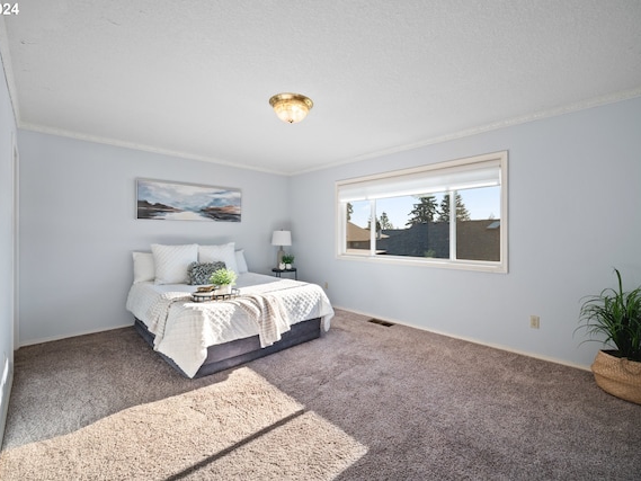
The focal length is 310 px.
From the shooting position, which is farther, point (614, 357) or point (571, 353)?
point (571, 353)

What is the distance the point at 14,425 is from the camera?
195 centimetres

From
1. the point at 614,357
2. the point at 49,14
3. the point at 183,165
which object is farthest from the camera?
the point at 183,165

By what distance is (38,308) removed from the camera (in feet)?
11.0

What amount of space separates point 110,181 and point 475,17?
4.00 m

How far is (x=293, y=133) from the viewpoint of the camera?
3496mm

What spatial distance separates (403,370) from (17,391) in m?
2.97

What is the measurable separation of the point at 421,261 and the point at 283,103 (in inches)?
95.3

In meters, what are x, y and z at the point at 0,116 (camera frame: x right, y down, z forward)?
(-1.96, -0.76, 1.97)

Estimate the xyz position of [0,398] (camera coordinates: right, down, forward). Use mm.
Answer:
(-1841, 908, 1843)

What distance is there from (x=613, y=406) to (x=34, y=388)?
418 centimetres

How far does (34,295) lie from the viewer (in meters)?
3.34

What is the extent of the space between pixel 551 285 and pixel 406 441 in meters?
2.09

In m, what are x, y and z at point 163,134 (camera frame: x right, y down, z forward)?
(-1.76, -1.19, 3.55)

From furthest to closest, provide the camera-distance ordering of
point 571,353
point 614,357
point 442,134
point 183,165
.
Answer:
point 183,165, point 442,134, point 571,353, point 614,357

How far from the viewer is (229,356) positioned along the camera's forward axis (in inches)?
108

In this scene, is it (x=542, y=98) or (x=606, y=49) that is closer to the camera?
(x=606, y=49)

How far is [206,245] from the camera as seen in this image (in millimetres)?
4570

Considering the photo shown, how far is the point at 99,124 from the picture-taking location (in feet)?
10.7

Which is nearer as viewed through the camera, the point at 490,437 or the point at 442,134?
the point at 490,437

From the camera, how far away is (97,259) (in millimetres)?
3711

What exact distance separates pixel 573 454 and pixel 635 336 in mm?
1142

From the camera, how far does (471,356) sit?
2.97 m
